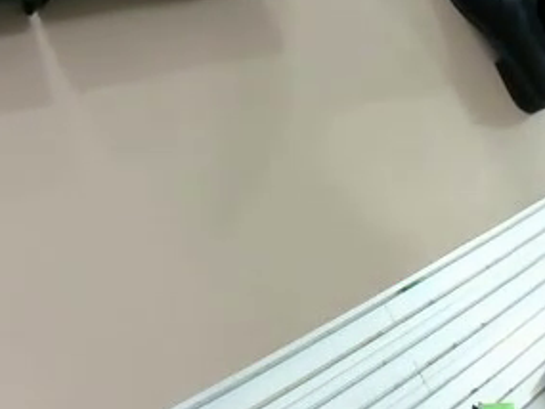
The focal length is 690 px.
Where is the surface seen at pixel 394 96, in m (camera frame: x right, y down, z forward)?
(0.125, -0.111, 0.700)

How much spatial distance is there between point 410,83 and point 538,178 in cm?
19.6

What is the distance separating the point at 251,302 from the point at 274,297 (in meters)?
0.021

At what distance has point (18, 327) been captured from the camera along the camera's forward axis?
0.455 meters

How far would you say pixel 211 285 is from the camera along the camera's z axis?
0.534 m

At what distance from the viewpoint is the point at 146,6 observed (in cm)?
59.9

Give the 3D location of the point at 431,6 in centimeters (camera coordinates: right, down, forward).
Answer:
(18.7, -23.5, 78.5)

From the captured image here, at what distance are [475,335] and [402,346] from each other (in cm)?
11.6

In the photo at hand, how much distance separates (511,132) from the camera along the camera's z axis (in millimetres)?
773

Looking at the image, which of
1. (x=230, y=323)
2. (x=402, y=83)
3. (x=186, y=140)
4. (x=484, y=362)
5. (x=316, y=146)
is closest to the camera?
(x=230, y=323)

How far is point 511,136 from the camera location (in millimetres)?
770

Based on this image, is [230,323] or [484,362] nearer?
[230,323]

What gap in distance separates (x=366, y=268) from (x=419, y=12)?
0.334m

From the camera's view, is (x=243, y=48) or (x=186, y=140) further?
(x=243, y=48)

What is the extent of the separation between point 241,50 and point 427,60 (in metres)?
0.231

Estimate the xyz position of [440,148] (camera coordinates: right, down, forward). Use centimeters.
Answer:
(17.4, -5.9, 70.5)

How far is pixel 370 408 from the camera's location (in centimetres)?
71.7

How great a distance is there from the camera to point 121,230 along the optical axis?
20.33 inches

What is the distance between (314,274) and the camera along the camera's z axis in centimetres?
58.1

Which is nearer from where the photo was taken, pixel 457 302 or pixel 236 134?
pixel 236 134

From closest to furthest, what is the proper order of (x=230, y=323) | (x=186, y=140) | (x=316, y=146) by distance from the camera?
(x=230, y=323) → (x=186, y=140) → (x=316, y=146)

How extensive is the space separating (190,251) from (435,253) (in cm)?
24.8

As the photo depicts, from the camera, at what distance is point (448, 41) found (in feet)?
2.541
